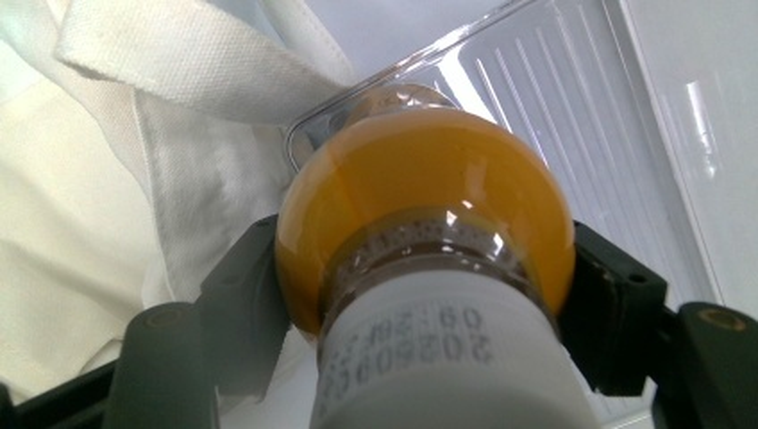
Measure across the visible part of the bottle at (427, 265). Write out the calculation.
Actual size ≈ 6.1 cm
Edge pixels: (281, 283), (572, 248)
Apparent size = sqrt((572 - 281)^2 + (283 - 248)^2) = 293 px
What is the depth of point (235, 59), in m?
0.092
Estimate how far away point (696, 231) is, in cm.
20.9
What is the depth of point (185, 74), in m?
0.087
